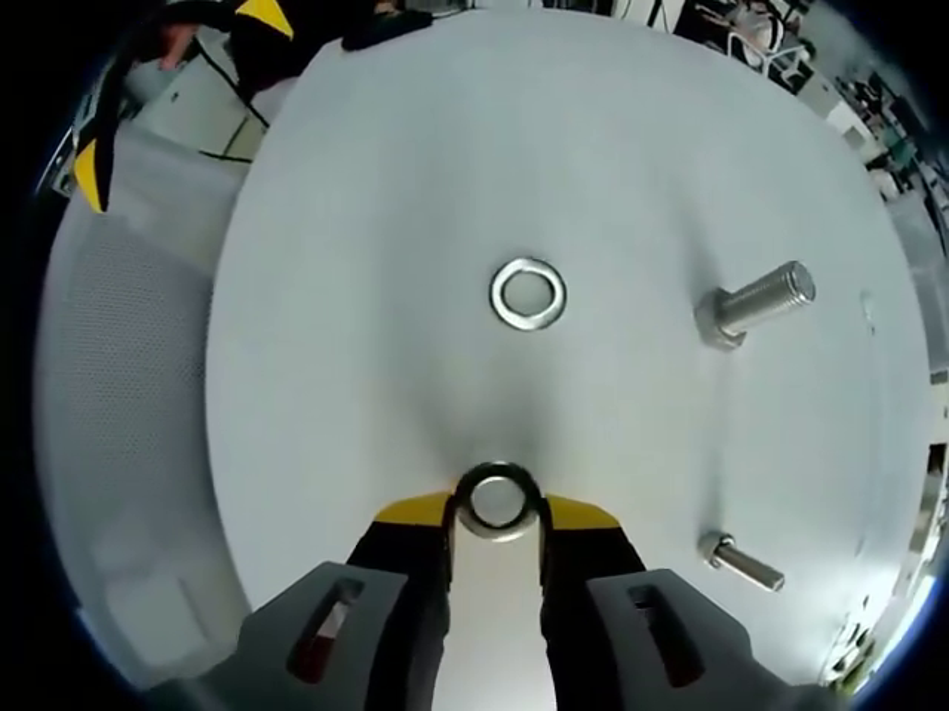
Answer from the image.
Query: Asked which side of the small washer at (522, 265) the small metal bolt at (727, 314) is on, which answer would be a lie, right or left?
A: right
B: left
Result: B
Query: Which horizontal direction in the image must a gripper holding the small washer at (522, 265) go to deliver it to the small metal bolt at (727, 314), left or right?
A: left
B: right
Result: B
